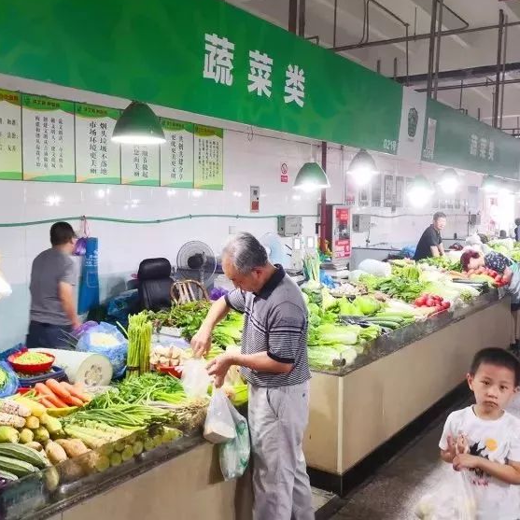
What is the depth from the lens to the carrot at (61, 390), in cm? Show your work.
Opposite edges: (48, 378), (73, 405)
Real size parallel to the image plane ~ 19.6 cm
Size in pixels = sqrt((73 - 48)**2 + (405 - 378)**2) = 37 px
Focal length ~ 580 px
Depth = focal length * real size / size in pixels = 580 * 19.6 / 37 = 307.2 cm
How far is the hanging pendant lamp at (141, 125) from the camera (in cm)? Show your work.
Opposite edges: (111, 136), (164, 136)
Real size parallel to the image plane ~ 34.1 cm
Size in pixels = 164 - 111 = 53 px
Depth = focal length * real size / size in pixels = 580 * 34.1 / 53 = 373.2 cm
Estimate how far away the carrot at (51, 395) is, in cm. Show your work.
Opposite edges: (36, 383), (62, 407)
Real size parallel to the image plane ~ 18.9 cm
Size in pixels = sqrt((62 - 36)**2 + (407 - 383)**2) = 35 px
Depth = focal length * real size / size in pixels = 580 * 18.9 / 35 = 313.2 cm
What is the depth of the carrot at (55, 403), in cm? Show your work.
Opposite edges: (42, 398), (69, 407)
Real size parallel to the image plane ~ 14.7 cm
Size in pixels = sqrt((69 - 42)**2 + (407 - 398)**2) = 28 px
Depth = focal length * real size / size in pixels = 580 * 14.7 / 28 = 304.5 cm
